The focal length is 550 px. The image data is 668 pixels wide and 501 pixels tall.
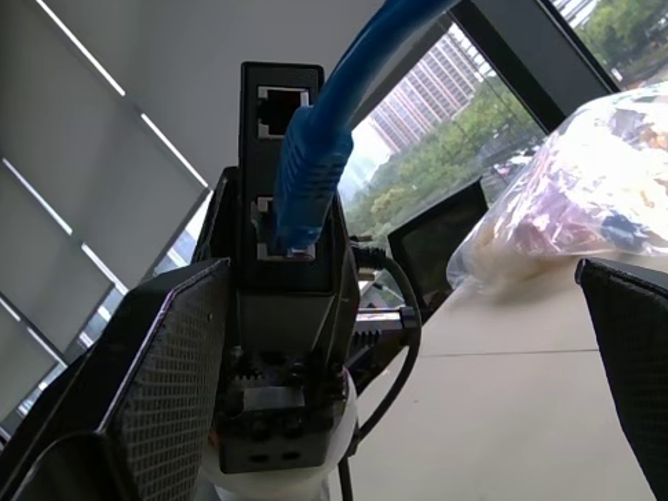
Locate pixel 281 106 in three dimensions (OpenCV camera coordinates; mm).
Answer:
(-13, -36, 135)

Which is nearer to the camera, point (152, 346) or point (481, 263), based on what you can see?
point (152, 346)

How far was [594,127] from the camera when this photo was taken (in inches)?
21.51

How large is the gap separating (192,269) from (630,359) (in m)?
0.072

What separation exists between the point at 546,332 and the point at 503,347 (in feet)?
0.177

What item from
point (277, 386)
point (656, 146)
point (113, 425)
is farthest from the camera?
point (656, 146)

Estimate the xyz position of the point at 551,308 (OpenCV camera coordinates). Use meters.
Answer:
(0.212, 0.057, 0.515)

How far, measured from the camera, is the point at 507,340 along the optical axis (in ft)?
1.762

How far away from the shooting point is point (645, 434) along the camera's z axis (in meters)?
0.078

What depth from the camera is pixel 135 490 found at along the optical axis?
6.3 cm

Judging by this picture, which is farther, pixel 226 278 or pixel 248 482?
pixel 248 482

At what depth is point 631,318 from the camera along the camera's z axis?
3.21 inches

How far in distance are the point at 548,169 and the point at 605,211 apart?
0.098m

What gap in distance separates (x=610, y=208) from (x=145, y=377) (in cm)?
50.3

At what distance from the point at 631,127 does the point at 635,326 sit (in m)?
0.511

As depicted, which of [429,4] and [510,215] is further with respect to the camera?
[510,215]

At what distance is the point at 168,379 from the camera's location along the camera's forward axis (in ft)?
0.236

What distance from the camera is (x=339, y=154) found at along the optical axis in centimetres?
8.8

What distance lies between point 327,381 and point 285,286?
2.65 inches

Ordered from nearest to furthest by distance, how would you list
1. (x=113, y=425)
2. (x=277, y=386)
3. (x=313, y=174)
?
(x=113, y=425) < (x=313, y=174) < (x=277, y=386)

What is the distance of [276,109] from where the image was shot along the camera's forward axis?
0.440 ft

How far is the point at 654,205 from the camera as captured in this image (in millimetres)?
452

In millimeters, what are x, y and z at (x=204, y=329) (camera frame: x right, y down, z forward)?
(-20, 12, 84)
